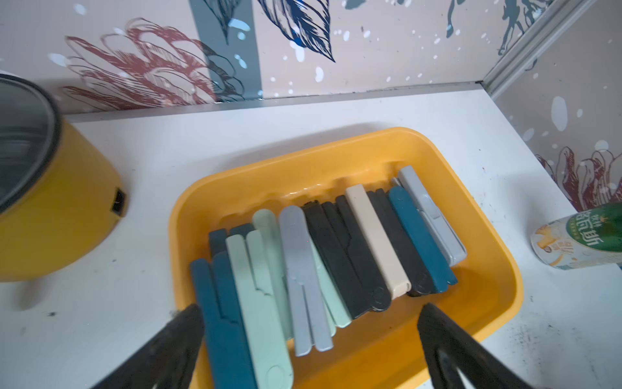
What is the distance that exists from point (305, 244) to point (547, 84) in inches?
24.03

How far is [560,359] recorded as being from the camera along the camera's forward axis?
282 mm

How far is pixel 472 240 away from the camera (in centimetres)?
28.8

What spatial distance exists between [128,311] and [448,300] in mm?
387

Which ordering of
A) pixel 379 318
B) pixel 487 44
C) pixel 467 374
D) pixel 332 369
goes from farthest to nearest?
pixel 487 44 → pixel 379 318 → pixel 332 369 → pixel 467 374

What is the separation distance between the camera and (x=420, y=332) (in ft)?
0.313

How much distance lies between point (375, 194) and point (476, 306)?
0.169 meters

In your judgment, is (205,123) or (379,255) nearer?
(379,255)

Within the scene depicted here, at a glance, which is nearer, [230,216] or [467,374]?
[467,374]

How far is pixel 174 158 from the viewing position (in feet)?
1.088

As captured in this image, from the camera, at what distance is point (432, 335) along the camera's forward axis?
0.278 feet

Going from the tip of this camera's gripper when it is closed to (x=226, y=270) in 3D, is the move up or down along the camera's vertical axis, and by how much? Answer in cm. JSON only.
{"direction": "down", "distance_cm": 2.6}

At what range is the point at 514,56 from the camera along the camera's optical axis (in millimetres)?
490

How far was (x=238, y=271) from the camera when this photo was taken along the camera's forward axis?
0.222 m

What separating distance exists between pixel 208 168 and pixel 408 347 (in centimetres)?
34.2

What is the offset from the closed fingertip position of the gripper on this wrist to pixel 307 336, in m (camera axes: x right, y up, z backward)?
(-0.002, -0.083, -0.116)

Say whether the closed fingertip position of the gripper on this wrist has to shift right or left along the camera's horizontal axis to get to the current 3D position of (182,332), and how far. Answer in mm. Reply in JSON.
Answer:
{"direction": "left", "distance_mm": 47}

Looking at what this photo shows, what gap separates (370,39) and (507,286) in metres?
0.407

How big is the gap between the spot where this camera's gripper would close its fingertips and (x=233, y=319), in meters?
0.145

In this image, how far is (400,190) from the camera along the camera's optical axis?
323 mm

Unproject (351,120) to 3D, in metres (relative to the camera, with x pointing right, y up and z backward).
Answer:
(0.079, 0.123, -0.415)

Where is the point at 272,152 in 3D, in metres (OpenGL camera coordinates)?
(-0.062, 0.057, -0.360)

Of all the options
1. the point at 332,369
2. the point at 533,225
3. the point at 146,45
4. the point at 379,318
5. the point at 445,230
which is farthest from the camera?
the point at 533,225

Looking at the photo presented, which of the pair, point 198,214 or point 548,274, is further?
point 548,274

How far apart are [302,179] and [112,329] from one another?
0.267 metres

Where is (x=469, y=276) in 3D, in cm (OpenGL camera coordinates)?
(21.4, -10.8, -29.2)

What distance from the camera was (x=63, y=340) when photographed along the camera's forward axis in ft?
0.741
